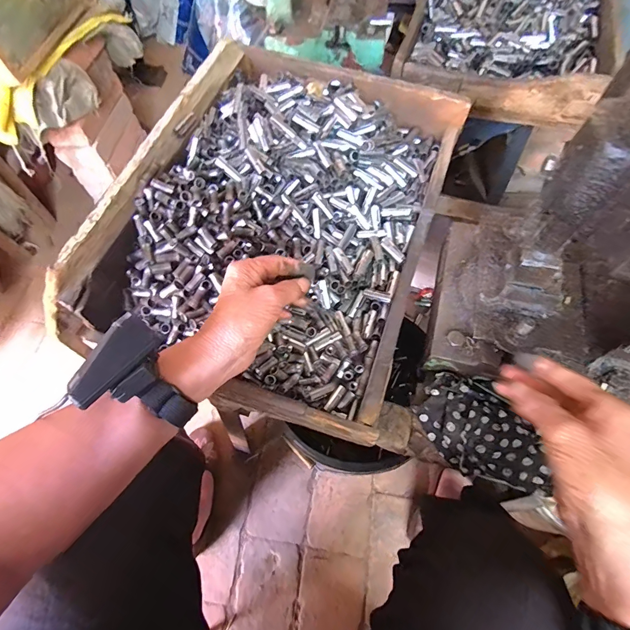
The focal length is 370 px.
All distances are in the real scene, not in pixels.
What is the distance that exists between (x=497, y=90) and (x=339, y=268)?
15.09 inches

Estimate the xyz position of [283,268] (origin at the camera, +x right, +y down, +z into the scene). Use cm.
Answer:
(-3.2, -4.5, 36.8)

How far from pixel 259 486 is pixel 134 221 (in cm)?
56.5

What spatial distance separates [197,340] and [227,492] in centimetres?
54.8

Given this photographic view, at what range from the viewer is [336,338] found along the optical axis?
1.507 ft

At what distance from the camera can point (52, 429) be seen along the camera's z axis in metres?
0.259

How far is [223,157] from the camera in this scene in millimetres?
472

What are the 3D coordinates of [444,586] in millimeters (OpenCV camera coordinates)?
(115, 242, 324)

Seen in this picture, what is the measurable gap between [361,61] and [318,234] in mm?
426

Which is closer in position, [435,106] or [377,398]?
[377,398]

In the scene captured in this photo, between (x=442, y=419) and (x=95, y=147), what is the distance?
1.020 metres

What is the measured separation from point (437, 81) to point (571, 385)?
52.4 cm

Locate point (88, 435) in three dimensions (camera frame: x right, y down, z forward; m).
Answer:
(-0.165, 0.088, 0.260)

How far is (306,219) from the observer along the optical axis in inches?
19.45

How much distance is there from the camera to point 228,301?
1.039 feet

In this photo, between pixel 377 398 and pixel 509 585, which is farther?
pixel 377 398

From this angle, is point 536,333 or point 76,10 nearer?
point 536,333

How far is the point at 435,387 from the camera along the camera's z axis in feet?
1.426

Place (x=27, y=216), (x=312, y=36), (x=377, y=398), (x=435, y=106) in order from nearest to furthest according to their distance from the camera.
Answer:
(x=377, y=398) < (x=435, y=106) < (x=312, y=36) < (x=27, y=216)

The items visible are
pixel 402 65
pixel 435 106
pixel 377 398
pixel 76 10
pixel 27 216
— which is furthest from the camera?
pixel 27 216

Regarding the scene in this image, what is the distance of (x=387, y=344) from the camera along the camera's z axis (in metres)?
0.424

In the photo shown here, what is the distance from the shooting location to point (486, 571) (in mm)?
310

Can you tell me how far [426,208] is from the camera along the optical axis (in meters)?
0.508
